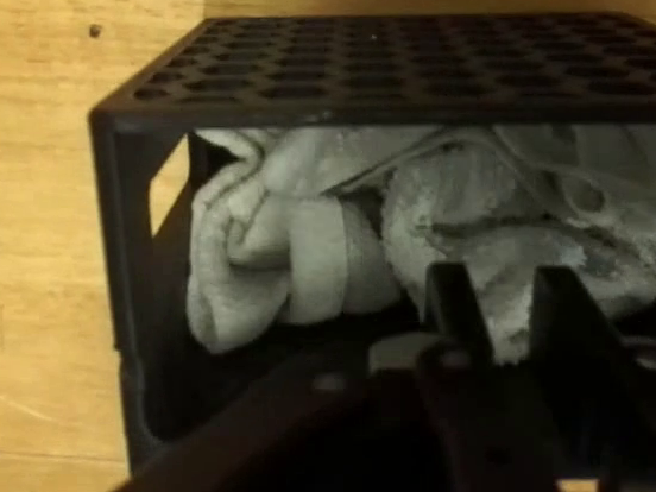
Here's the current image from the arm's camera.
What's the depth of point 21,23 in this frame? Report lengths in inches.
11.0 inches or so.
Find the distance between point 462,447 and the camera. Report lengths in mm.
99 millimeters or so.
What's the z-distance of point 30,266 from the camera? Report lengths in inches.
That's 12.3 inches.
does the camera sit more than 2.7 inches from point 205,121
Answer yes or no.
Yes.
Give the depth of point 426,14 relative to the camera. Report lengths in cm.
It's about 27.4 centimeters away.
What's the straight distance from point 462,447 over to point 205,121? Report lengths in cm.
That's roughly 8.7 centimeters.
